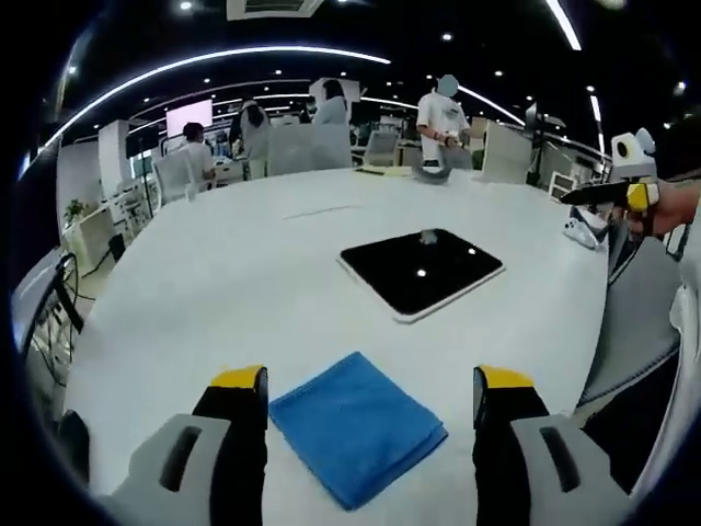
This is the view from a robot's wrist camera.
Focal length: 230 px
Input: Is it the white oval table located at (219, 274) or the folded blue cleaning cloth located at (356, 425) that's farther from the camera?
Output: white oval table
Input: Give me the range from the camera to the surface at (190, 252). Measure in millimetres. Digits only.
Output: 355
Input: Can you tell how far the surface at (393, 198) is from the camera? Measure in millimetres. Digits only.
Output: 636
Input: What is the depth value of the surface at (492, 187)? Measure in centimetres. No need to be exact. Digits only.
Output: 99
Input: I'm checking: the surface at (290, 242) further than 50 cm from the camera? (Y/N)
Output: N
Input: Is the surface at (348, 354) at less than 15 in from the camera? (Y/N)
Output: Y
